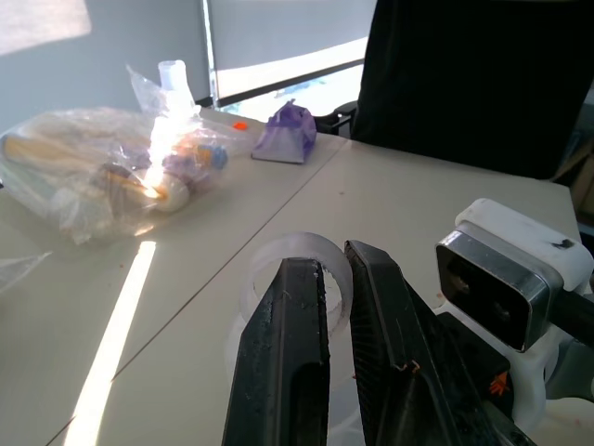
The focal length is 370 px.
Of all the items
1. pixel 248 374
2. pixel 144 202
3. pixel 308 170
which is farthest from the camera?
pixel 308 170

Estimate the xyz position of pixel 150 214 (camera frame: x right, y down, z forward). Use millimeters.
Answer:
(-189, -12, 481)

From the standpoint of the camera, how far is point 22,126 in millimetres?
538

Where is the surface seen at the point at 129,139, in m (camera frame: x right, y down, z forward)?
(-0.231, -0.117, 0.511)

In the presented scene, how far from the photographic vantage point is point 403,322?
67mm

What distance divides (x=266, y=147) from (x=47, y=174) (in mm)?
328

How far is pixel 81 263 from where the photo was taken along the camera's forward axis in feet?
1.375

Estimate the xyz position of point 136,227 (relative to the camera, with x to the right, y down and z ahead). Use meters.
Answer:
(-0.202, 0.005, 0.469)

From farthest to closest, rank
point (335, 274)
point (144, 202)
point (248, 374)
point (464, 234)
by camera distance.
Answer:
point (144, 202) > point (464, 234) > point (335, 274) > point (248, 374)

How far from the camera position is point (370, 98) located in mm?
702

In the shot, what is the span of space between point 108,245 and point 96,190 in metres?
0.068

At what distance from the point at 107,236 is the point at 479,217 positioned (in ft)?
1.398

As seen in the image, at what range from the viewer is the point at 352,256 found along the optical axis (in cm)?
9.7

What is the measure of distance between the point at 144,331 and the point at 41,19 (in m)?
0.660

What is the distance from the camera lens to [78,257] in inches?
16.77

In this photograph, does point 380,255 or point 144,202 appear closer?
point 380,255

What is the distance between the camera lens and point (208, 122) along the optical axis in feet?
2.089

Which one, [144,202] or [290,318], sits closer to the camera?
[290,318]

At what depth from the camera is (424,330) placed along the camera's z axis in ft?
0.223

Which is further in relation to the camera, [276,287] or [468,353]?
[468,353]

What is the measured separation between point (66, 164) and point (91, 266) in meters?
0.151

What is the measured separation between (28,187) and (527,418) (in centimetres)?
55.6

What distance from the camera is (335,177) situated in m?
0.615
